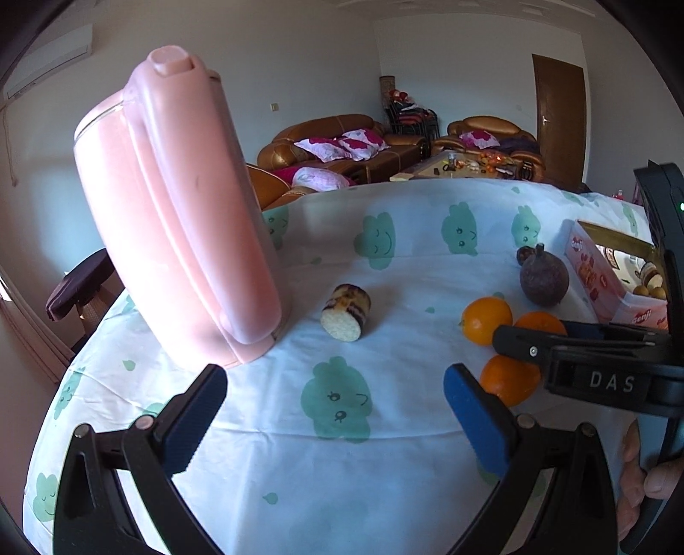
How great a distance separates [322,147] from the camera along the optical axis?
6.820ft

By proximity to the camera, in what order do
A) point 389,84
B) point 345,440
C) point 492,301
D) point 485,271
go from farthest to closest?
1. point 389,84
2. point 485,271
3. point 492,301
4. point 345,440

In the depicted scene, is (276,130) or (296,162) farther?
(276,130)

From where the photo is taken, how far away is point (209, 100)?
0.068 metres

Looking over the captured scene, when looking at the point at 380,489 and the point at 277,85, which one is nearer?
the point at 380,489

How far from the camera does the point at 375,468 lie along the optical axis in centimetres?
11.9

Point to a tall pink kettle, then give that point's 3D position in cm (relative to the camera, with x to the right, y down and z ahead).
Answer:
(180, 214), at (-5.8, -3.0, 8.4)

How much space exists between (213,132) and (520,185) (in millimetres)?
347

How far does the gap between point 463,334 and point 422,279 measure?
0.080 m

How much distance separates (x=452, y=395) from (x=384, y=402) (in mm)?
67

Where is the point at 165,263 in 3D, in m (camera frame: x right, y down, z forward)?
(-0.100, -0.017, 0.132)

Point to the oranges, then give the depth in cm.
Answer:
(485, 320), 15.6 cm

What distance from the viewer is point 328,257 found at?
0.917ft

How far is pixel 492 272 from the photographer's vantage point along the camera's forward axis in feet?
0.755

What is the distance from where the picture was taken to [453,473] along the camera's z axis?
0.349 ft

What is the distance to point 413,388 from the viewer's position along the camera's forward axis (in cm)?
15.5

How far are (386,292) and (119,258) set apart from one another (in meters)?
0.216

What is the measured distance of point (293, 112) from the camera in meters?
2.373

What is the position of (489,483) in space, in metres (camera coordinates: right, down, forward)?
(0.085, 0.105, 0.095)
